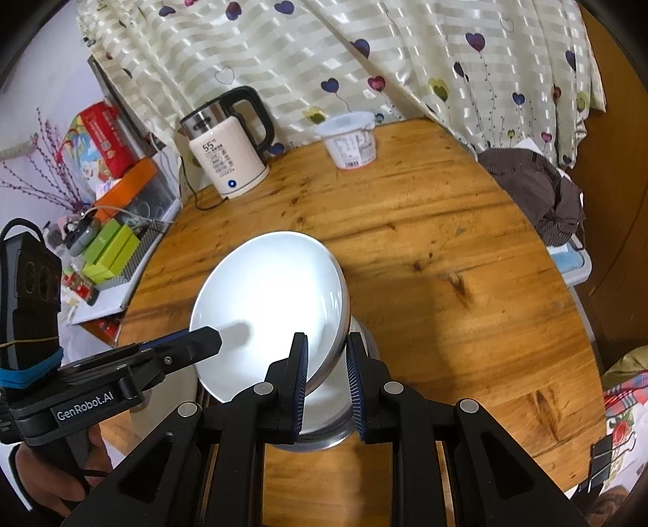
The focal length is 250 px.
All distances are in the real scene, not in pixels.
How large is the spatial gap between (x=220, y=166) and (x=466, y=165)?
19.73 inches

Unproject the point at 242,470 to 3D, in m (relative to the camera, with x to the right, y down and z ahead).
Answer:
(-0.020, 0.047, 0.045)

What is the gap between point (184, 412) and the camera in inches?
2.42

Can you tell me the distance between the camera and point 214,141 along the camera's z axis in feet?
1.460

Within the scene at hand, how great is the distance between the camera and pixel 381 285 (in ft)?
0.870

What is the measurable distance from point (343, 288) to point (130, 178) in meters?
0.821

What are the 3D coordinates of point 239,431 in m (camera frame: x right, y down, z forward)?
(-0.024, 0.044, 0.058)

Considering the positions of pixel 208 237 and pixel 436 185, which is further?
pixel 208 237

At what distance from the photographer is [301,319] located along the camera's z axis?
162 mm

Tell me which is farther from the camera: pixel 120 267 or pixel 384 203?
pixel 120 267

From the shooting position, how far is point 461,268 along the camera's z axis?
24.0 cm

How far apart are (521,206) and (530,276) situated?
1.496ft

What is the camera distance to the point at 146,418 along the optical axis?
0.717 feet

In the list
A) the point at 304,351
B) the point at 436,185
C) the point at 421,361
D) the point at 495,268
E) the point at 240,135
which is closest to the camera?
the point at 304,351

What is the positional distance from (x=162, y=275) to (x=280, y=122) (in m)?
0.477

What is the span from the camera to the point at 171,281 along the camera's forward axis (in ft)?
1.415

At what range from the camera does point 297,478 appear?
0.545 ft
